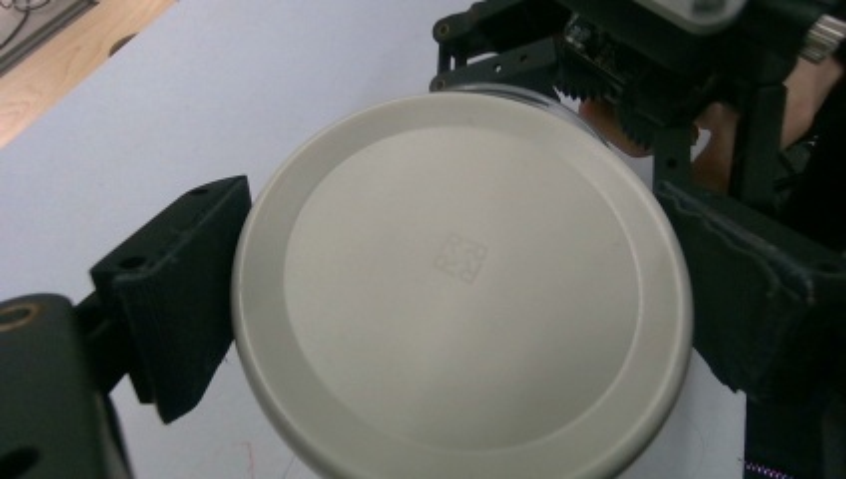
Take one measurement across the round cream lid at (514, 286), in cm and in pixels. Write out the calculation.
Real span ≈ 7.4 cm
Edge pixels: (234, 286), (687, 286)
Span in pixels = 687 − 234 = 453 px
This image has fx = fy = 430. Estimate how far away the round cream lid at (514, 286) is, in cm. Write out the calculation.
Distance from the camera = focal length × real span ÷ span in pixels = 430 × 7.4 ÷ 453 = 7.0 cm
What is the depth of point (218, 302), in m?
0.07
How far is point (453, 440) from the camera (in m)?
0.06
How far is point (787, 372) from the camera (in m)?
0.06
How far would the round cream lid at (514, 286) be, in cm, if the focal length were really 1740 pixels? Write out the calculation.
Distance from the camera = focal length × real span ÷ span in pixels = 1740 × 7.4 ÷ 453 = 28.4 cm
